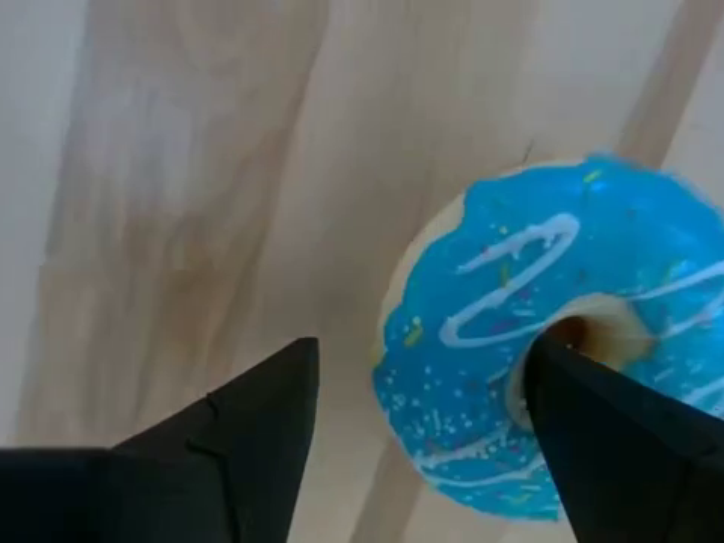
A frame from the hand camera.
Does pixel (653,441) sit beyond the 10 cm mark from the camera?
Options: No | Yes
No

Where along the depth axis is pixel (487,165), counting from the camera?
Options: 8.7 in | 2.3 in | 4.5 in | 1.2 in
4.5 in

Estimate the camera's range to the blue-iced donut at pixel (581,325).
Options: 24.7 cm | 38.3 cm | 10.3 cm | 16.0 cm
10.3 cm

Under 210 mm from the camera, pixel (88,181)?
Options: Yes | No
Yes

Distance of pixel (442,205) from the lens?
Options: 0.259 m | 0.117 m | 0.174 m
0.117 m

